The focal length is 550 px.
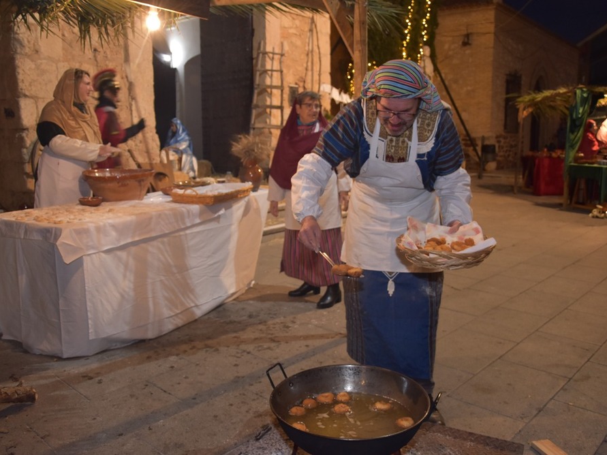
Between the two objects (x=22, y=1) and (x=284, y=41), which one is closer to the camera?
(x=22, y=1)

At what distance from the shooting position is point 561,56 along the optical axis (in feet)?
76.7

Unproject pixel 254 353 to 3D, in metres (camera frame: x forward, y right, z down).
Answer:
(3.58, -0.32, 0.83)

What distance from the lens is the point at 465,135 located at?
18120mm

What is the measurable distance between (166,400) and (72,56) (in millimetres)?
5403

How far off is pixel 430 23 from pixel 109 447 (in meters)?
15.6

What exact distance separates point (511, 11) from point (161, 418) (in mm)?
18839

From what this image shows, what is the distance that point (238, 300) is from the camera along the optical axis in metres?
4.66

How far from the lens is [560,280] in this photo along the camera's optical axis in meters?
5.25

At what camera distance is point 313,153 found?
246 cm

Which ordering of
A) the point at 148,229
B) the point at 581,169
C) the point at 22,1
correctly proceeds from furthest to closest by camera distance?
1. the point at 581,169
2. the point at 22,1
3. the point at 148,229

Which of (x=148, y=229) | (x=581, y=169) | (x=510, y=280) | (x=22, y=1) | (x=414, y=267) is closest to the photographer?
(x=414, y=267)

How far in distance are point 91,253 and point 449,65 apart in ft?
56.7

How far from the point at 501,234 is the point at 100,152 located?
17.9ft

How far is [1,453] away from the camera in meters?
2.48

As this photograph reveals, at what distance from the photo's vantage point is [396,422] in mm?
1860

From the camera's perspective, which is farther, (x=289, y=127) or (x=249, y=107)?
(x=249, y=107)

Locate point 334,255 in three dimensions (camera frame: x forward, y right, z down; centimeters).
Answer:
(449, 25, 23)

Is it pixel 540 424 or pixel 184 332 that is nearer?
pixel 540 424

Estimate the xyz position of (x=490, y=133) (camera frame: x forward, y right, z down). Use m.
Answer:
(17.90, 6.13, -3.09)

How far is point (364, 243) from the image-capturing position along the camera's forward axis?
2.59 metres

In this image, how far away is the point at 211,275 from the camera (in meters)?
4.27

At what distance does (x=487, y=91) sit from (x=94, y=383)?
671 inches
